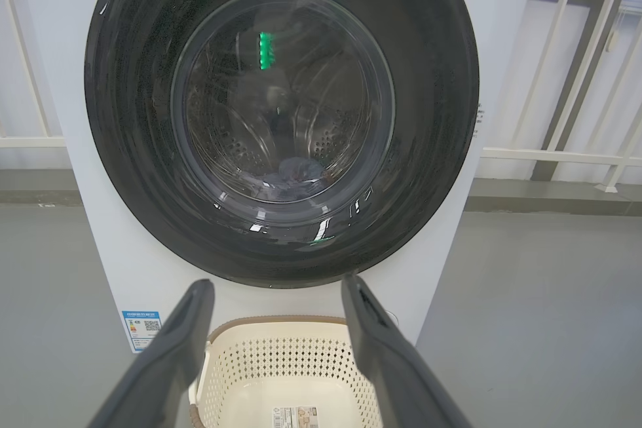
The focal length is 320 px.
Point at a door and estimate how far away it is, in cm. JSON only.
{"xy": [131, 131], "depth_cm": 40.1}
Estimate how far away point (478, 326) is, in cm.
74.4
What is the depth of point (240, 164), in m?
0.48
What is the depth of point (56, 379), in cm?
58.8
